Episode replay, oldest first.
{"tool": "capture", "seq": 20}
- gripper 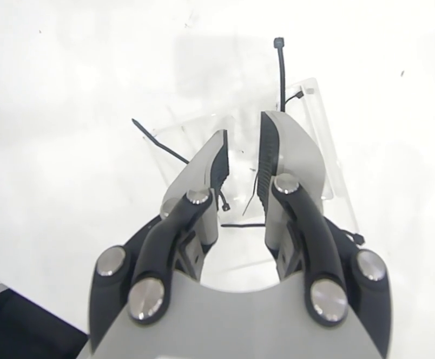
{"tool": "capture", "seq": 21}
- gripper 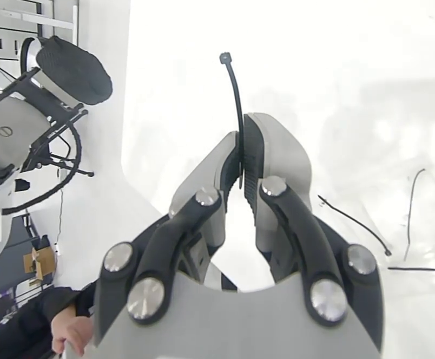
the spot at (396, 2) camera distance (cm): 17.2
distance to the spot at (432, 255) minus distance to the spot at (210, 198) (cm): 13.0
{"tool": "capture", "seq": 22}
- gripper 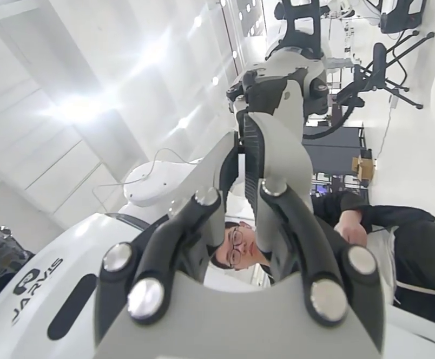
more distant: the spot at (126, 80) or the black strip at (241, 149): spot at (126, 80)
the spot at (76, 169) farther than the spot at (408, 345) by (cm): 355.7
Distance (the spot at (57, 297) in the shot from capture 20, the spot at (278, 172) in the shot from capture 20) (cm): 25.5
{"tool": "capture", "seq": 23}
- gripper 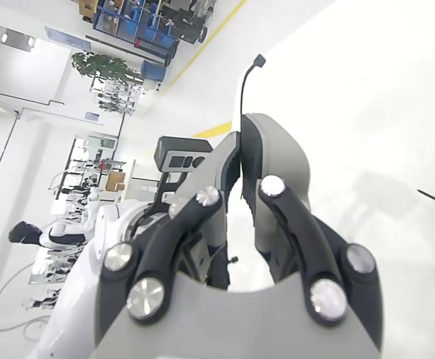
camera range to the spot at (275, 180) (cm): 8.7
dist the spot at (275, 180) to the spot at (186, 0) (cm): 447.1
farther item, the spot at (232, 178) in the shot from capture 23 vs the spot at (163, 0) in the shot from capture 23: spot at (163, 0) in the shot from capture 23
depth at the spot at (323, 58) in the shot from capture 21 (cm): 23.0
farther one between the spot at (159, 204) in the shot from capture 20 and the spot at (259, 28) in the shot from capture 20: spot at (159, 204) in the shot from capture 20
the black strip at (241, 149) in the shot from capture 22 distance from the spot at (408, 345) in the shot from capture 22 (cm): 35.1
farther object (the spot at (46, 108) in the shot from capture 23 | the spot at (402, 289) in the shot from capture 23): spot at (46, 108) in the shot from capture 23
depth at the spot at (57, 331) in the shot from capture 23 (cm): 39.9
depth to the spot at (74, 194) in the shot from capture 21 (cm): 325.9
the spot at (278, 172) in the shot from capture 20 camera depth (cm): 9.4
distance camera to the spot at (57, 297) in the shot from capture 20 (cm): 26.0
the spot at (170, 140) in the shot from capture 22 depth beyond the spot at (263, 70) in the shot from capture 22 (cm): 476.0
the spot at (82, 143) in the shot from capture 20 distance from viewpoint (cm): 18.8
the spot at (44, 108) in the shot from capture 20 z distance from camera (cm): 18.1
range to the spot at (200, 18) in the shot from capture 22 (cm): 461.4
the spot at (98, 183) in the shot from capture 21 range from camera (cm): 271.0
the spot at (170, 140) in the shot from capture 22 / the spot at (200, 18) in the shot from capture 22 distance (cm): 270.1
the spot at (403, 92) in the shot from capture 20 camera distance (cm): 13.0
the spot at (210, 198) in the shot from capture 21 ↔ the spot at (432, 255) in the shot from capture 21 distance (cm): 24.5
